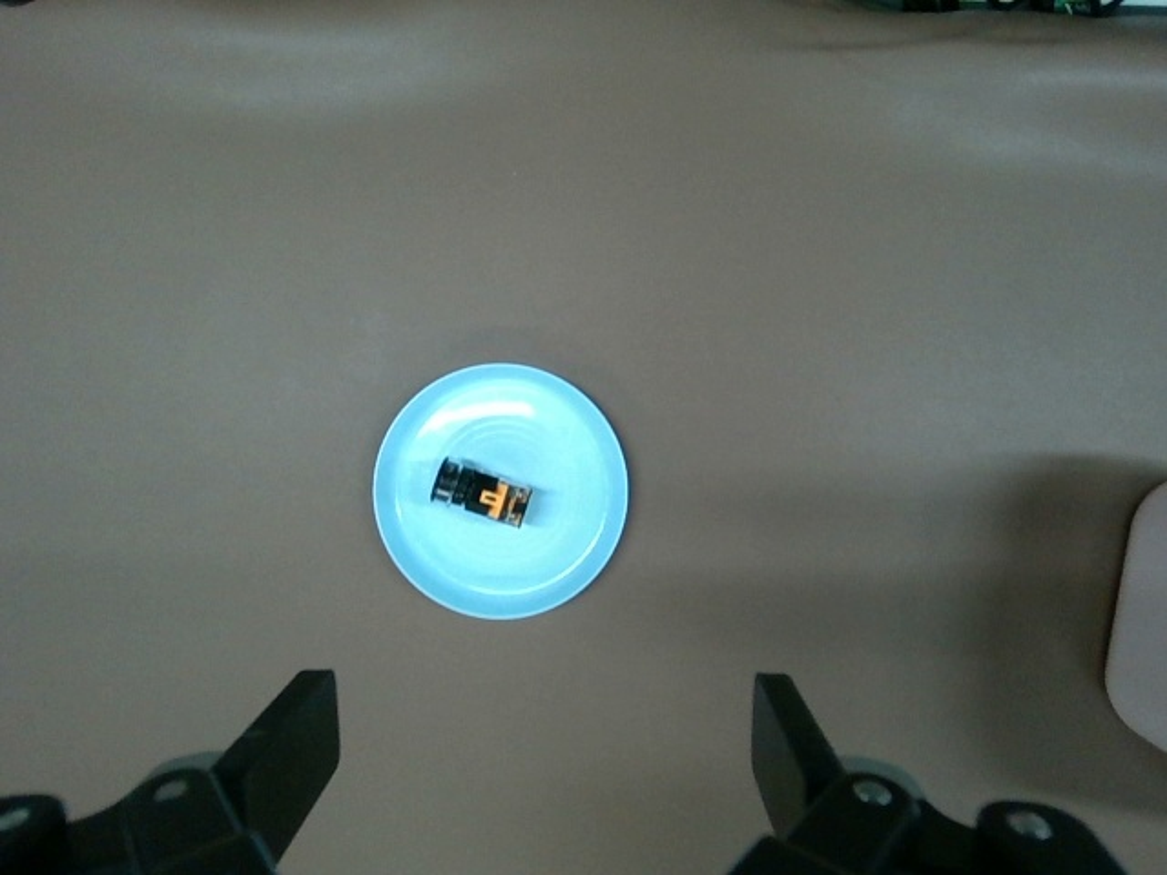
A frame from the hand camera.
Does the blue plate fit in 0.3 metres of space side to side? Yes
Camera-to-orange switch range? Approximately 0.491 metres
